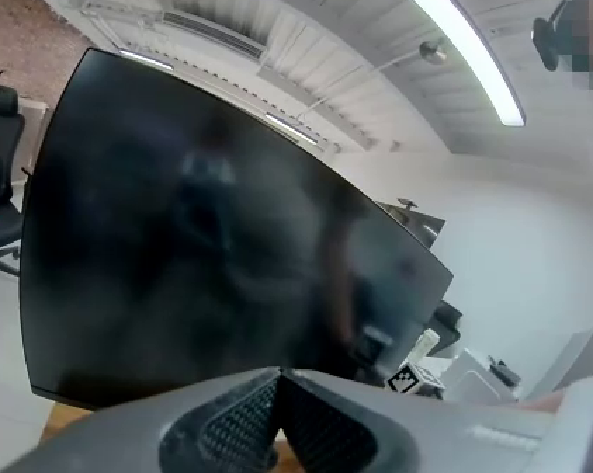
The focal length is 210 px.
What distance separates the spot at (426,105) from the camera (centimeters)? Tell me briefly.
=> The depth of the spot at (426,105) is 208.4 centimeters.
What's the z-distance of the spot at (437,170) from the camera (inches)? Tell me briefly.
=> In this image, the depth of the spot at (437,170) is roughly 99.3 inches.
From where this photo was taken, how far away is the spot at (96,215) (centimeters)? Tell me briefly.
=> In camera coordinates, the spot at (96,215) has a depth of 12.9 centimeters.
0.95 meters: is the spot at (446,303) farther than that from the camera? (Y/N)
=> Y
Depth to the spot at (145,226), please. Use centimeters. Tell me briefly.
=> The spot at (145,226) is at a depth of 14.9 centimeters.
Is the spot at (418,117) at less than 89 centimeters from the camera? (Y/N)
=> N
